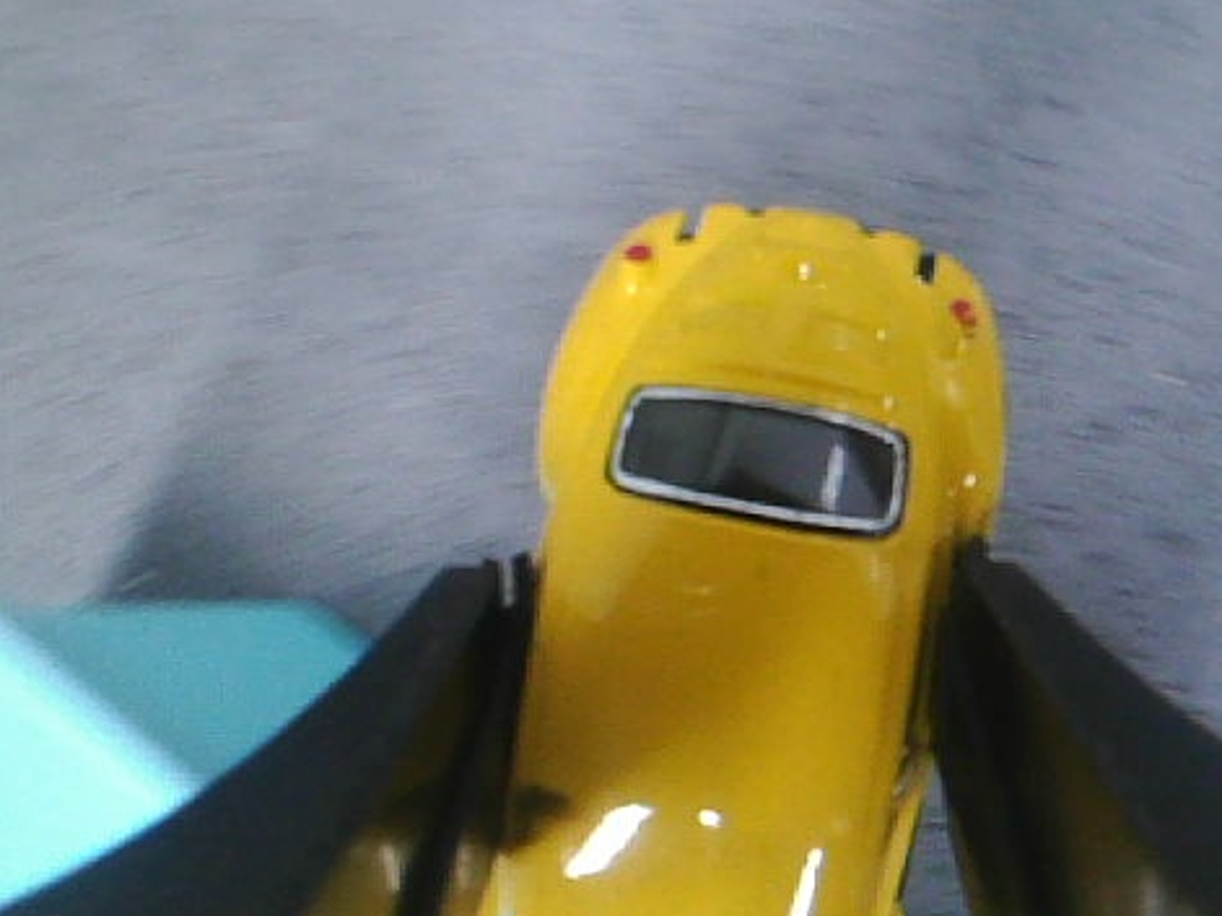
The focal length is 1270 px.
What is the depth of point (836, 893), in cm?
10.6
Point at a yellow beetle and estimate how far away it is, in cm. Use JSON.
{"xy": [771, 424], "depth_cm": 11.2}
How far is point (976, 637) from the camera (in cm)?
11.0
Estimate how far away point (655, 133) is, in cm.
31.0
